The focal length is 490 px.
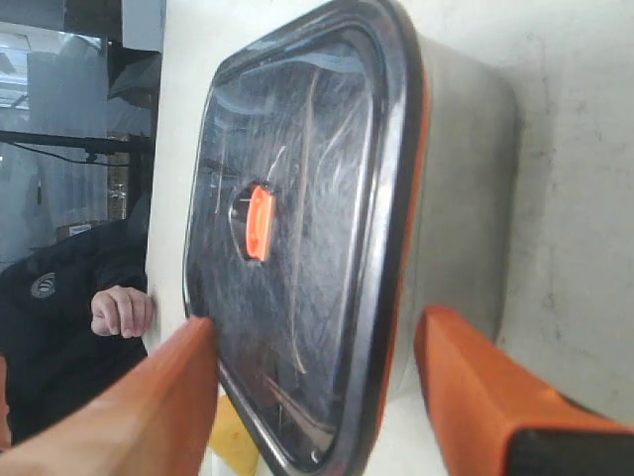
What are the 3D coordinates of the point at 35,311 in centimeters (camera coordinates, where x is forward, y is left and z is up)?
(104.3, 59.3, -20.1)

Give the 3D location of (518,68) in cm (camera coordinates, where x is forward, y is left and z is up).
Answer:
(17.8, -7.4, 5.4)

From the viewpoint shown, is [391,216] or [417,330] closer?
[417,330]

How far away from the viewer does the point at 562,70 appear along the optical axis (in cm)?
16.3

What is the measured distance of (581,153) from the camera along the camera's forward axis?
156mm

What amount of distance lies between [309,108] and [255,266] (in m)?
0.07

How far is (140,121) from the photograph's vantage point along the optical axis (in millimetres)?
2184

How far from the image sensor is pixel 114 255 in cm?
111.7

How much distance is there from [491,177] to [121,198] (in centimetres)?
193.6

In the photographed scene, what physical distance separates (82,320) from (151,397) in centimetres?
110.8

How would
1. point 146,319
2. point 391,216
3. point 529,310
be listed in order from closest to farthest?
point 391,216, point 529,310, point 146,319

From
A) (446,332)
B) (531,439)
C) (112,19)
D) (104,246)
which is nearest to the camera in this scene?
(531,439)

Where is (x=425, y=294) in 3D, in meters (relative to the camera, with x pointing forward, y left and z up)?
(0.157, -0.035, -0.025)

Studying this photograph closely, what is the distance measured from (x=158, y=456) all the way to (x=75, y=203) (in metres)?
2.25

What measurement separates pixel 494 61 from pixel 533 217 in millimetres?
62

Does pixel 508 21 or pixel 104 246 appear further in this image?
pixel 104 246

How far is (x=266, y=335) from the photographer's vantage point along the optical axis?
194 millimetres

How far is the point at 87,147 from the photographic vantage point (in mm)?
1742

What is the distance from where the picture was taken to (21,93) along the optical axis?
204.0 cm

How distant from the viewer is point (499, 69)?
0.610 ft

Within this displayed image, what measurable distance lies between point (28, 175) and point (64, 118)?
286mm

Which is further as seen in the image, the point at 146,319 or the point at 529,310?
the point at 146,319

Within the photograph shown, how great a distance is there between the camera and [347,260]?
146 mm
